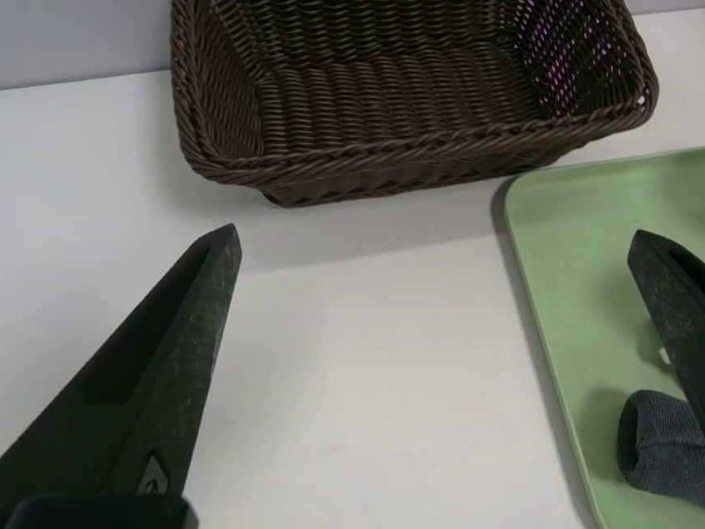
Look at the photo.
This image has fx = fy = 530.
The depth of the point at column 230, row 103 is 38.8 cm.
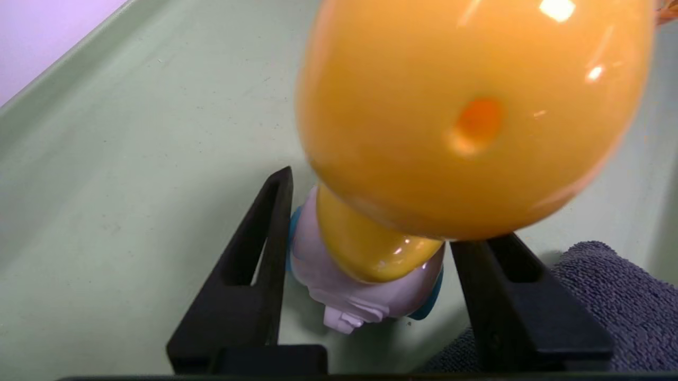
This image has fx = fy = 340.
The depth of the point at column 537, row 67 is 4.0 cm.
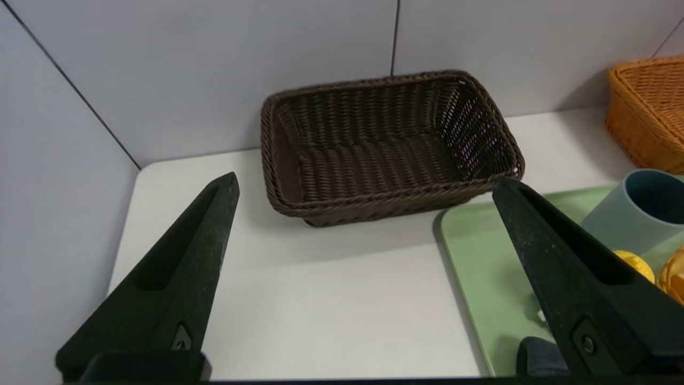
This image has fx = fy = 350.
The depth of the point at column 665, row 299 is 6.8 cm.
